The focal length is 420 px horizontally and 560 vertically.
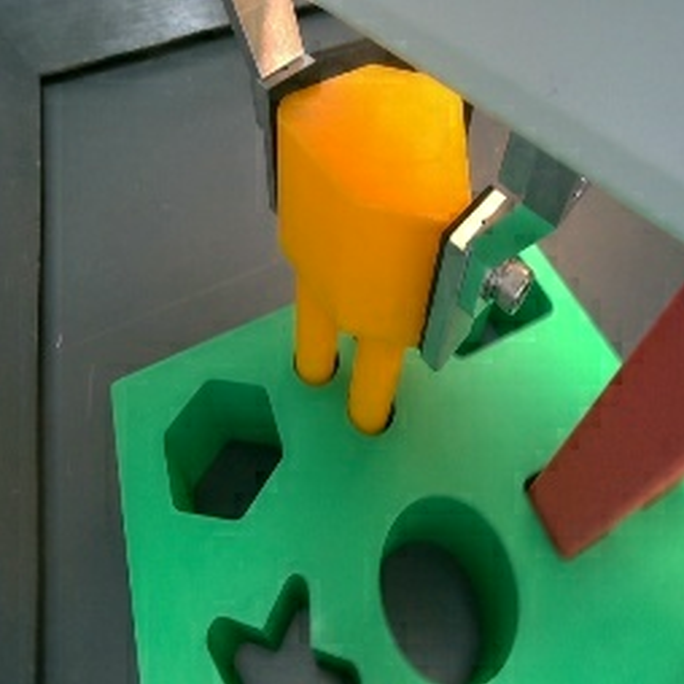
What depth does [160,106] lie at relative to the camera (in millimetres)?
386

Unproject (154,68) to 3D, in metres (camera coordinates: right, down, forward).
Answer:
(-0.187, -0.205, 0.416)

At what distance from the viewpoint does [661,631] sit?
6.10 inches

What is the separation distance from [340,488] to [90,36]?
42.4 cm

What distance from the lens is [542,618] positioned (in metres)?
0.156

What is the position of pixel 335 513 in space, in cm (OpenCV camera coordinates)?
(-0.3, 5.3, 17.2)

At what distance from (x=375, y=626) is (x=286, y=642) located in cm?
5.5

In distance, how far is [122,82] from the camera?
1.328 ft

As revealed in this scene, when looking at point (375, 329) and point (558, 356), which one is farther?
point (558, 356)

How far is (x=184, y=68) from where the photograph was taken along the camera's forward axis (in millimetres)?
415

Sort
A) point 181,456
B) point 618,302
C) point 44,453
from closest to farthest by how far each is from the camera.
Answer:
point 181,456 → point 44,453 → point 618,302

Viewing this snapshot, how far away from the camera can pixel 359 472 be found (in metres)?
0.180

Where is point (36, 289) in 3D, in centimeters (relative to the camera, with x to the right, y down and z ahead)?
(-20.4, -2.6, 27.5)

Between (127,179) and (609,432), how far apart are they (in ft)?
1.159

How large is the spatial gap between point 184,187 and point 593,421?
310mm

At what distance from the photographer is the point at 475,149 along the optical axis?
361 mm

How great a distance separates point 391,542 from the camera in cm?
18.8

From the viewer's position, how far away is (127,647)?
0.192 meters

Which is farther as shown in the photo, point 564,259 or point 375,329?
point 564,259

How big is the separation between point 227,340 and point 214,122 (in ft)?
0.754

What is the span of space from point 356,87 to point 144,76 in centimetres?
35.0

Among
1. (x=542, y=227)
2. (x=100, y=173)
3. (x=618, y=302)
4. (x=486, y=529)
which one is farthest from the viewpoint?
(x=100, y=173)
